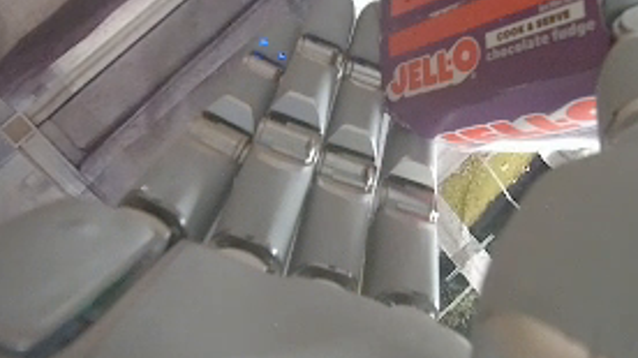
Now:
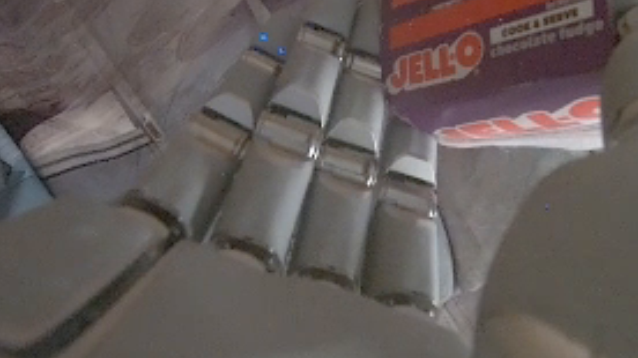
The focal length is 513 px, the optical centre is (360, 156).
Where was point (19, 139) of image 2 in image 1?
out of view
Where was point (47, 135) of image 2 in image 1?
out of view
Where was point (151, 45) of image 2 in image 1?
out of view
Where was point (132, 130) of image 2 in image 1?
out of view
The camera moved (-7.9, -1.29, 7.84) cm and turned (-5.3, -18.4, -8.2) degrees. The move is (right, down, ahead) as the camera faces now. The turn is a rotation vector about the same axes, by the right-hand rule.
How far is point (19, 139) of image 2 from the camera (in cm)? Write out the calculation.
In image 1: out of view, so can't triangulate
Depth by eye ≈ 54.0 cm
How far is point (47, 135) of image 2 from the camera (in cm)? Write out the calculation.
In image 1: out of view, so can't triangulate
Depth by eye ≈ 54.8 cm
